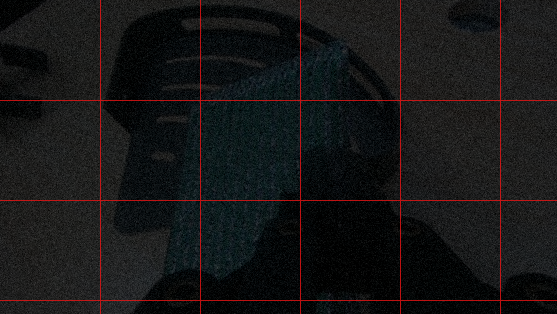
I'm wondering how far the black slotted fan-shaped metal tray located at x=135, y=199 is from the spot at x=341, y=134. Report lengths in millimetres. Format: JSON {"estimate_mm": 205}
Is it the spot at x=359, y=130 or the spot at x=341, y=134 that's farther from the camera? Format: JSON {"estimate": "spot at x=359, y=130"}
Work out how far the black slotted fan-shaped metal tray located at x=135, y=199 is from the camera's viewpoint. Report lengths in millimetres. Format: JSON {"estimate_mm": 270}
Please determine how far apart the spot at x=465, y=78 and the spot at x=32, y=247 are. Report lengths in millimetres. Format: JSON {"estimate_mm": 368}
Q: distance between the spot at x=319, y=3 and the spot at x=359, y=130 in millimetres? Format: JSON {"estimate_mm": 176}
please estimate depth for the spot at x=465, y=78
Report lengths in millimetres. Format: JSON {"estimate_mm": 257}
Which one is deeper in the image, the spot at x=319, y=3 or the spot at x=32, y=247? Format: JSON {"estimate": "spot at x=319, y=3"}
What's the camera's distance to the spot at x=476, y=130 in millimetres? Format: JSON {"estimate_mm": 230}
